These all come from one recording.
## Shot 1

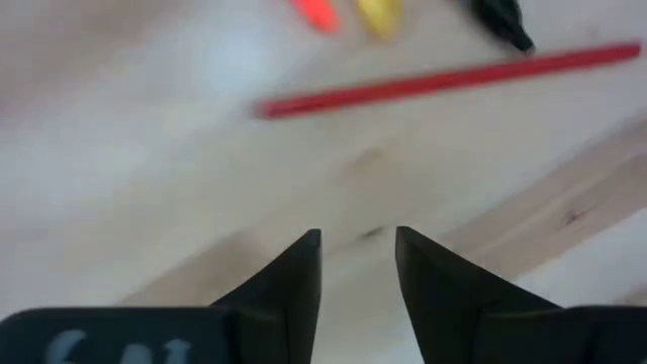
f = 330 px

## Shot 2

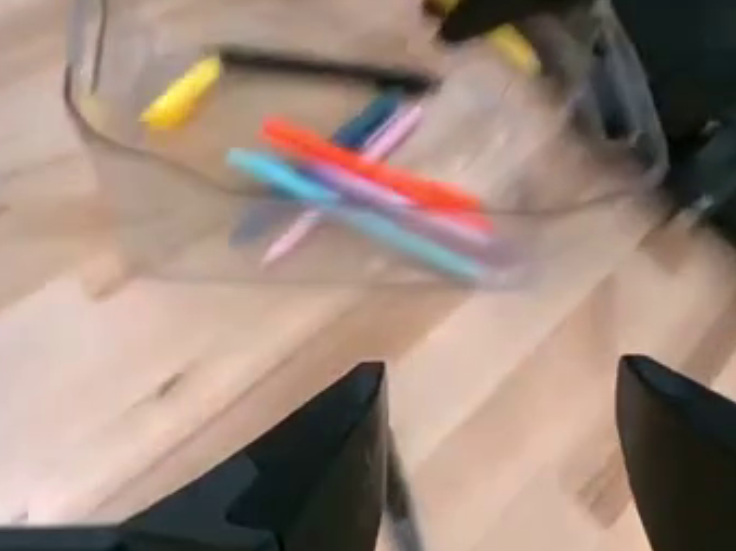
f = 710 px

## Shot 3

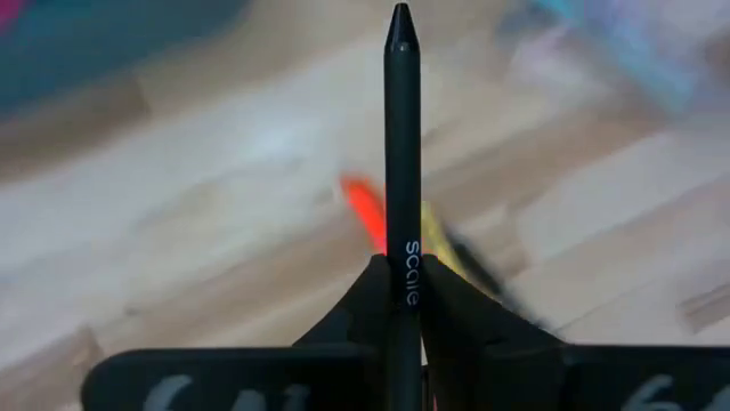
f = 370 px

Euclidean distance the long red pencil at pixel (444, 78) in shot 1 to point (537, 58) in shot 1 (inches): 1.6
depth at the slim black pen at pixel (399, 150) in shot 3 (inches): 3.8
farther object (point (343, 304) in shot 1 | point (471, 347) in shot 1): point (343, 304) in shot 1
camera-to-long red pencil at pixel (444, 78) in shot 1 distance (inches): 5.4
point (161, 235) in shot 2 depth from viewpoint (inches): 14.1
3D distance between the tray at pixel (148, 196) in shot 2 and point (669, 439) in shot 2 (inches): 12.8
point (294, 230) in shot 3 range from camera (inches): 8.9
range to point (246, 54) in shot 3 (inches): 8.8
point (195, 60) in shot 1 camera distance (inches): 5.3
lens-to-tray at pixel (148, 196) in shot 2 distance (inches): 14.5
